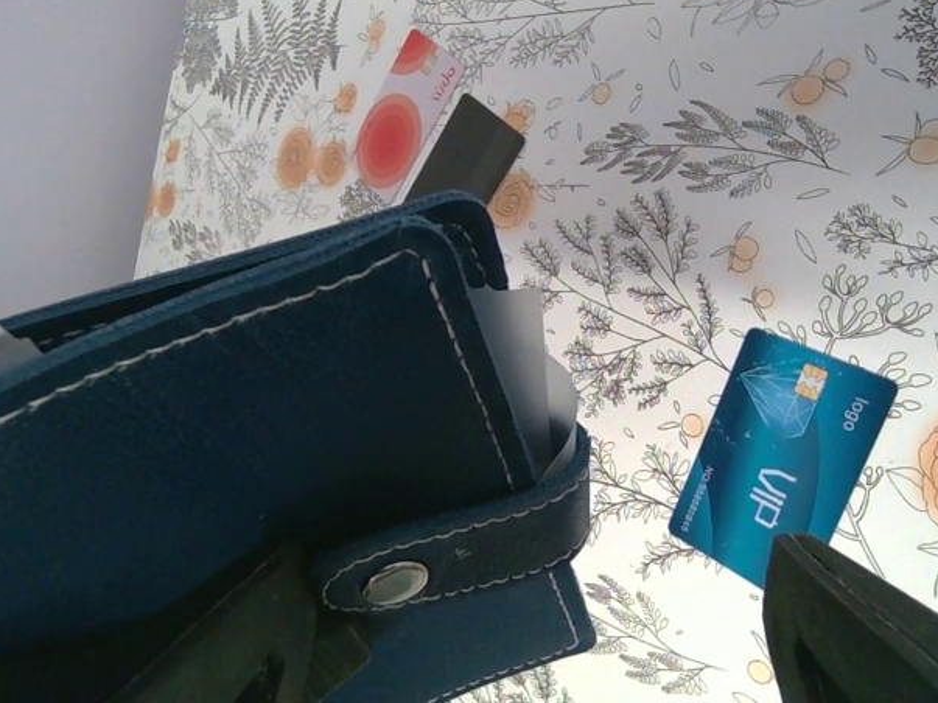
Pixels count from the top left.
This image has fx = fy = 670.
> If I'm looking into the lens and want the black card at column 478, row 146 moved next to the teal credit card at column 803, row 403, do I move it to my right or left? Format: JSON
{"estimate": "left"}
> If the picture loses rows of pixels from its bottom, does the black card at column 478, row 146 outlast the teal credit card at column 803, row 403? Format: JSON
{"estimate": "yes"}
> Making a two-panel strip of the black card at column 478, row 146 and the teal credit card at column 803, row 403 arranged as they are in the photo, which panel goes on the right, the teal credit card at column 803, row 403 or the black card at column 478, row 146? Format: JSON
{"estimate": "the teal credit card"}
